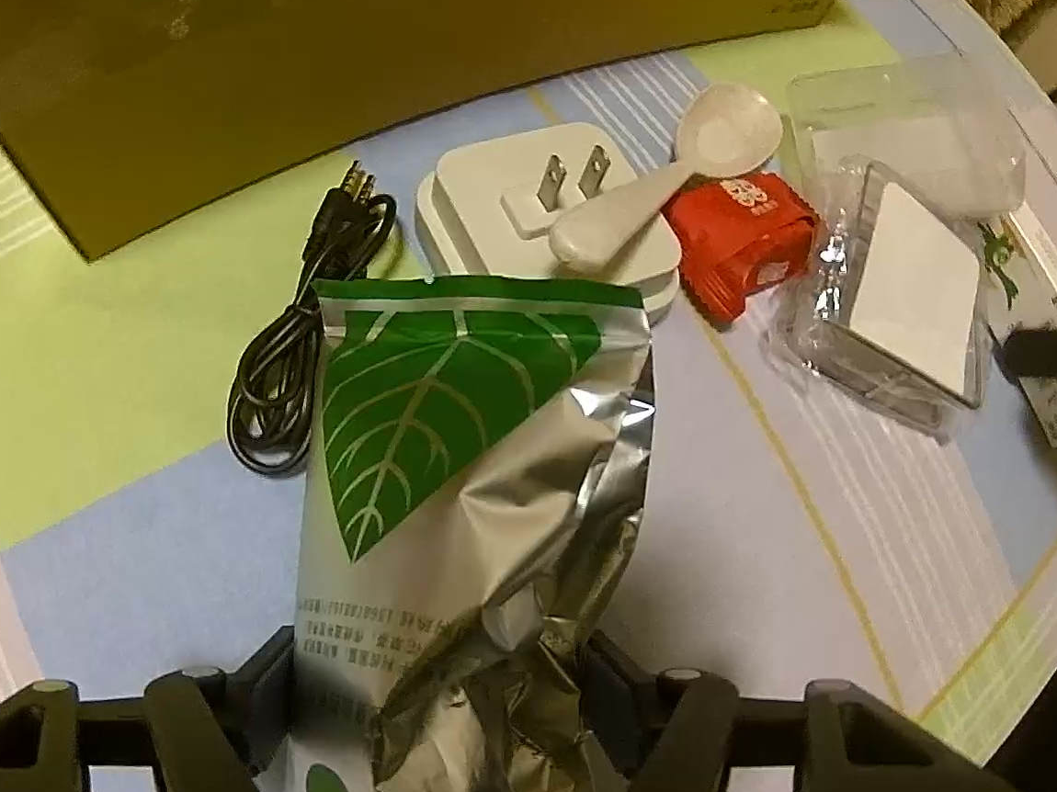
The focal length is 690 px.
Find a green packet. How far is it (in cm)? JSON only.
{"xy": [474, 494], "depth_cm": 11.2}
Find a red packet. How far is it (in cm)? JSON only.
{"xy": [744, 233], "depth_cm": 18.4}
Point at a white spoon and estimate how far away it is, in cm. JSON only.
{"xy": [730, 130], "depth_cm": 21.1}
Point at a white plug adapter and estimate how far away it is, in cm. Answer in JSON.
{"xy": [484, 217], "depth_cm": 16.8}
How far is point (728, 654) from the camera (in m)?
0.177
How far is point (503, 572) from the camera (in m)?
0.109
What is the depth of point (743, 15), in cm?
21.6
